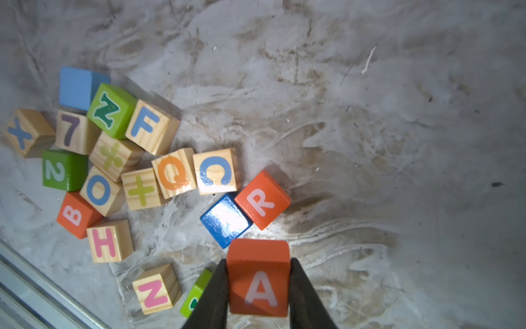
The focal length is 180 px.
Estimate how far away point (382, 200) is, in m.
0.132
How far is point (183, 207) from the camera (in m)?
0.157
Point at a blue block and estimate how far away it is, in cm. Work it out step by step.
Pixel: (225, 221)
Opposite edges: (215, 203), (241, 234)
Size in the image = √((241 − 215)² + (234 − 203)²) = 40 px
Actual size ≈ 2.8 cm
Distance from the camera = focal length × actual size / size in the image = 180 × 2.8 / 40 = 12.6 cm
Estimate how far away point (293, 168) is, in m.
0.140
